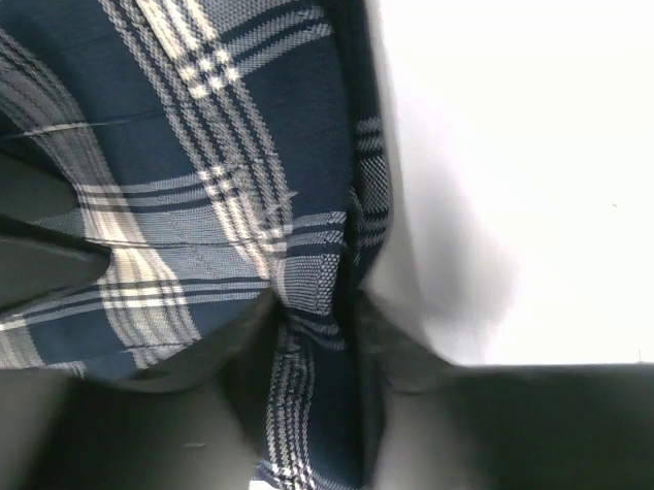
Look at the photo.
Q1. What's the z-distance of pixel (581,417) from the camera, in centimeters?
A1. 3.1 cm from the camera.

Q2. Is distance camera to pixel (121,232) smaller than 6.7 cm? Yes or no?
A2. No.

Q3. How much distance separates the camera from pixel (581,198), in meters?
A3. Depth: 0.111 m.

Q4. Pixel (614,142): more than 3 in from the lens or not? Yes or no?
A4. Yes.

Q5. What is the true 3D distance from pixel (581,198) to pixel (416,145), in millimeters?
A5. approx 48 mm

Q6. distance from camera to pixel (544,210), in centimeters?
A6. 11.6 cm from the camera.

